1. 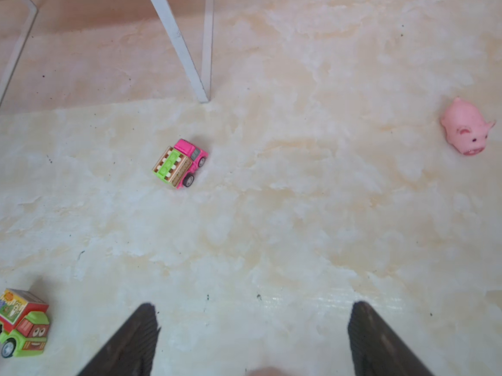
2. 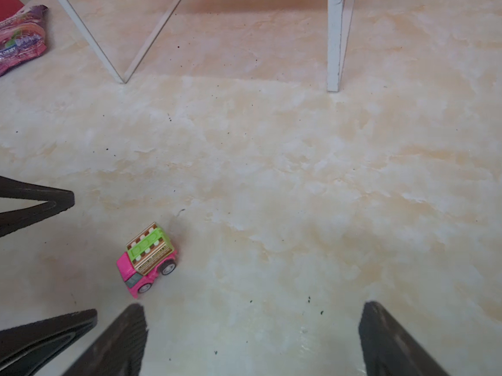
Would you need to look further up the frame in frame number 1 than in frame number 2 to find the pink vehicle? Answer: yes
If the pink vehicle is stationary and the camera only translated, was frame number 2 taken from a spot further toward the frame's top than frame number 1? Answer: yes
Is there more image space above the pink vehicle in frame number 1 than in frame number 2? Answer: no
